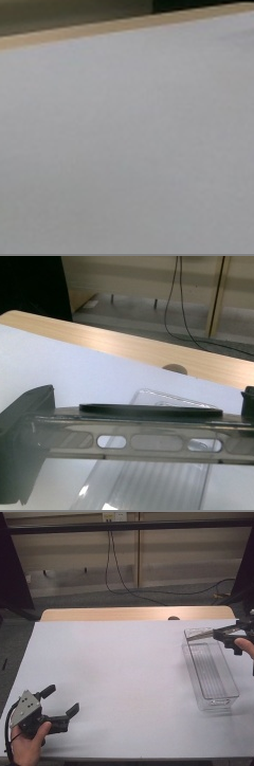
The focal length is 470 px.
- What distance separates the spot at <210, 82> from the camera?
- 415 mm.
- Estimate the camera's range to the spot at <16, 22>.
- 1686 mm.
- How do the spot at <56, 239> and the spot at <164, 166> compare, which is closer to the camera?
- The spot at <56, 239>.
